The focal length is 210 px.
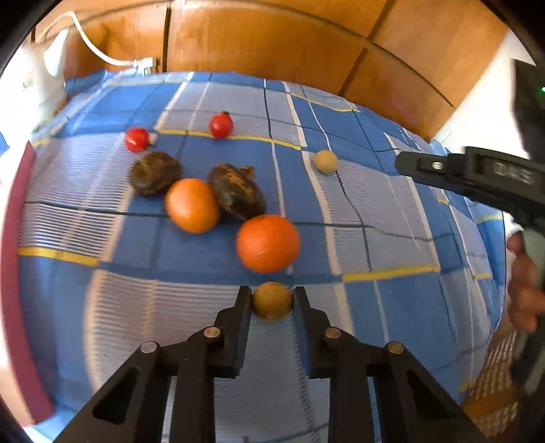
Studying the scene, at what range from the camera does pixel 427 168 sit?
0.349 feet

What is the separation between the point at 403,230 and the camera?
0.216 metres

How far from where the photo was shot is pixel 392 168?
0.271 metres

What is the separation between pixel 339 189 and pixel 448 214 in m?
0.264

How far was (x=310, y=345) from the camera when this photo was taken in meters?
0.070

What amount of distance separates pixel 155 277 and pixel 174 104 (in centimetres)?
23.0

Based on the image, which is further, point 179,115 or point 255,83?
point 255,83

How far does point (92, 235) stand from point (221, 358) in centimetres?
13.9

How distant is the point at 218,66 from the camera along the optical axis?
0.991ft

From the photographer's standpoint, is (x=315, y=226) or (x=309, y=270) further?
(x=315, y=226)

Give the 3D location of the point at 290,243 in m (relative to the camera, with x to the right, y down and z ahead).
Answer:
(0.013, 0.004, 0.131)

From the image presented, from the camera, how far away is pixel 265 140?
8.57 inches

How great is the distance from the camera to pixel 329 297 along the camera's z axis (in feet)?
0.493

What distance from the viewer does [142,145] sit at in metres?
0.159

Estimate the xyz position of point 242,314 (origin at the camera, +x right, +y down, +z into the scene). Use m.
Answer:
(-0.013, 0.034, 0.089)

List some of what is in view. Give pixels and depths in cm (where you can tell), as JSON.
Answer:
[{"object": "small tan fruit", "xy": [271, 301], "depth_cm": 10.7}, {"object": "white cord", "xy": [98, 51]}]

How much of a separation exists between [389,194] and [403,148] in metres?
0.208
